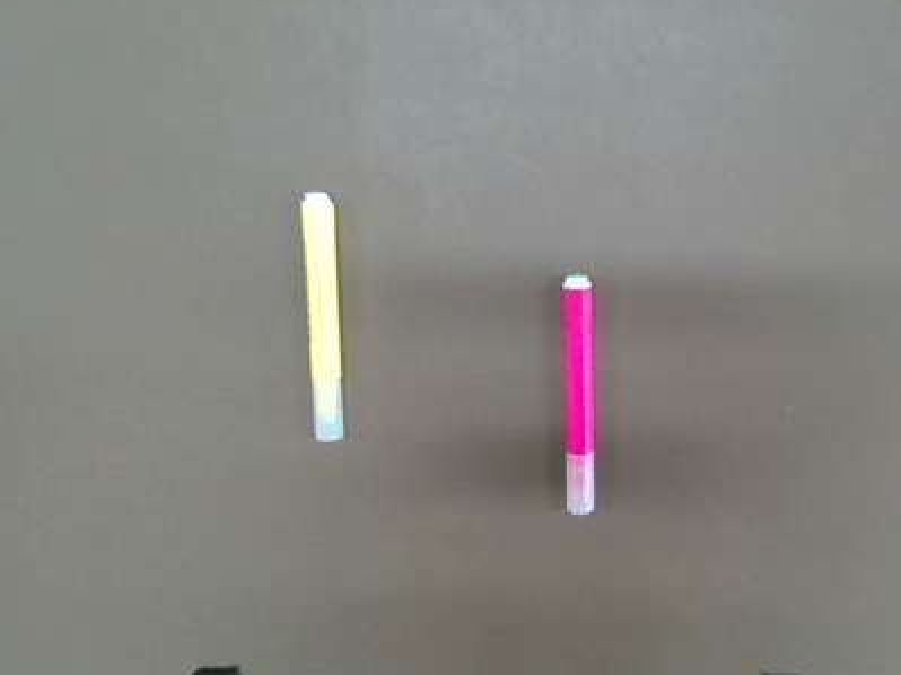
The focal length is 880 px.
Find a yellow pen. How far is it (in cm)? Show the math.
Location: (321, 247)
Endpoints: (317, 192), (329, 440)
Span in the image = √((329 − 317)² + (440 − 192)²) = 248 px
True span ≈ 13.5 cm
Depth = focal length × true span / span in the image = 880 × 13.5 / 248 = 47.9 cm
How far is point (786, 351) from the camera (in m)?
0.479
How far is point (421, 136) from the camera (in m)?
0.450
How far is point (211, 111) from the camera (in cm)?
44.6
